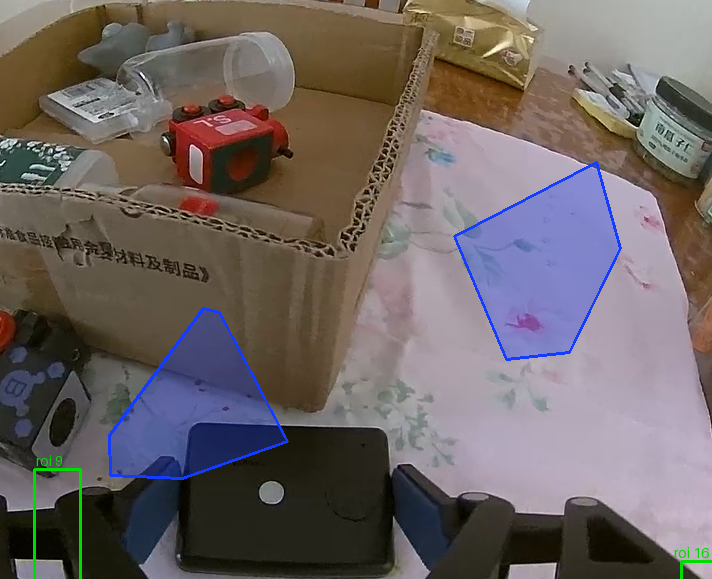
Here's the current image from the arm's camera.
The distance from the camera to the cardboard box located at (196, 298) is 13.3 centimeters.
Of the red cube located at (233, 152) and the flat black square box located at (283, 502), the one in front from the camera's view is the flat black square box.
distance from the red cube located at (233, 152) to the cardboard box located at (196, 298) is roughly 9.5 centimeters
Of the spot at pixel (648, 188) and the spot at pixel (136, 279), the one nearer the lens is the spot at pixel (136, 279).
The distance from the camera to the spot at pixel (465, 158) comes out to 31.2 centimeters.
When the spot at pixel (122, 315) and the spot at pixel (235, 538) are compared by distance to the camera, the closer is the spot at pixel (235, 538).
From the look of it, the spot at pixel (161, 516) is 10.8 centimeters from the camera.
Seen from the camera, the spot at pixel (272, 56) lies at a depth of 25.5 centimeters.
